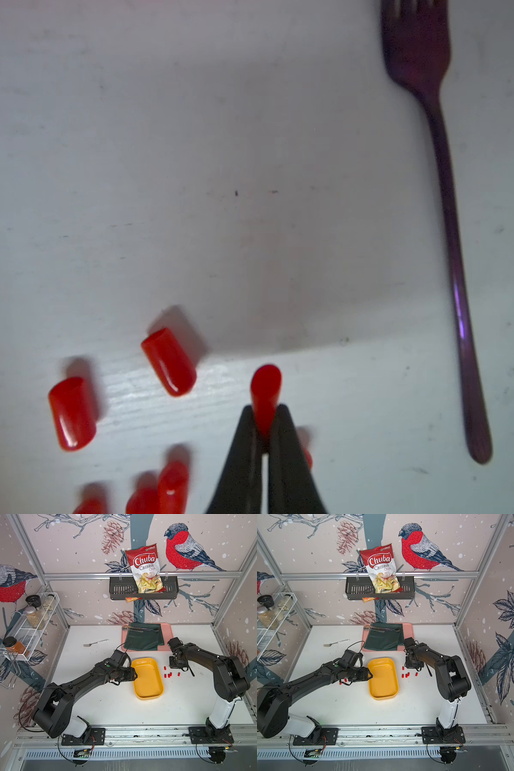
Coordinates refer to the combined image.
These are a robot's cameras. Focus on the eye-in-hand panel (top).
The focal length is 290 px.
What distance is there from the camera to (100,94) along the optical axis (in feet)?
0.30

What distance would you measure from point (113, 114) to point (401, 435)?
166 mm

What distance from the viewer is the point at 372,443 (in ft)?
0.42

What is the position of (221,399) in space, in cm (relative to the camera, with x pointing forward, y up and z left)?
(11.7, -5.4, 1.4)

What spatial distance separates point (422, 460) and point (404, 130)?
13.7cm

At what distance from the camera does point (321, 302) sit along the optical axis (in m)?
0.11

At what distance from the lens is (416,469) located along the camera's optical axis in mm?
135

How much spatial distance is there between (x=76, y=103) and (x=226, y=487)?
0.353ft

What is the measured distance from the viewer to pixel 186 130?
0.10m

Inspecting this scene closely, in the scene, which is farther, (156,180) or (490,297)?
(490,297)

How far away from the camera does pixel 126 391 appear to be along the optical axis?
11.2 centimetres

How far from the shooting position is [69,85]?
0.09m

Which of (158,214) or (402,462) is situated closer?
(158,214)

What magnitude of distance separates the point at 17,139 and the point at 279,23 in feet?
0.29

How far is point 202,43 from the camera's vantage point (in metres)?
0.09

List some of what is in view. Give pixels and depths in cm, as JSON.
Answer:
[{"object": "tabletop", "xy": [250, 177], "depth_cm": 10.1}]

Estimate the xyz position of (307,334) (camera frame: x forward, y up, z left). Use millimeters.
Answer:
(115, -29, -20)

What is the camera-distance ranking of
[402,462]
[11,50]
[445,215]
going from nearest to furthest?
[11,50] < [445,215] < [402,462]
